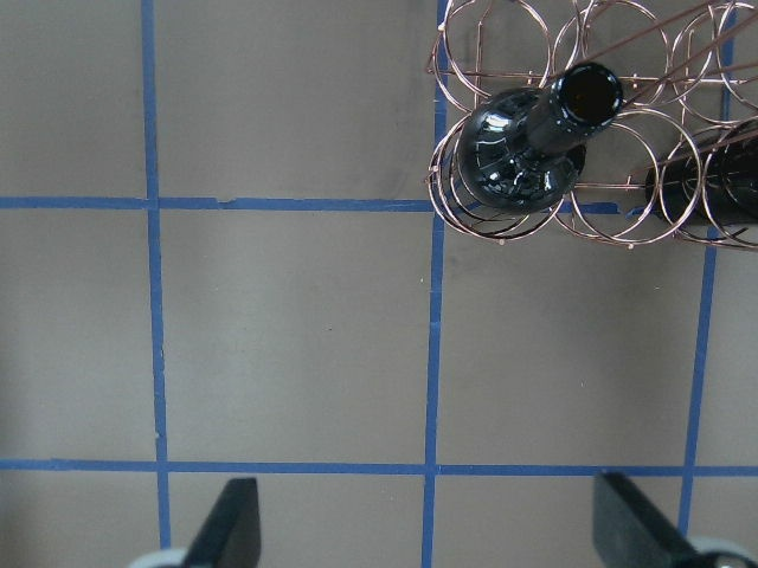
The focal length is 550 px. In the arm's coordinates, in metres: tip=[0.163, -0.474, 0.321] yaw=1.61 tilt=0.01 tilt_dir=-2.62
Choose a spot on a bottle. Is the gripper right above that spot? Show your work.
Bottle: pixel (519, 156)
Going straight down, the gripper lands at: (399, 320)
Error right in the picture ≈ 0.060 m
Error up in the picture ≈ 0.113 m
Picture right, in the arm's axes = (cos(yaw), sin(yaw)) = (cos(1.61), sin(1.61)) = (-0.039, 0.999)
Picture up, in the arm's axes = (-sin(yaw), cos(yaw)) = (-0.999, -0.039)
Move = error right × picture right + error up × picture up = 0.060 × (-0.039, 0.999) + 0.113 × (-0.999, -0.039) = (-0.115, 0.056) m
New position = tip + move = (0.163, -0.474) + (-0.115, 0.056) = (0.048, -0.418) m
Distance to move = √((-0.115)² + 0.056²) = 0.128 m
Lined up (within 0.02 m)? 0.128 ≥ 0.02, so no
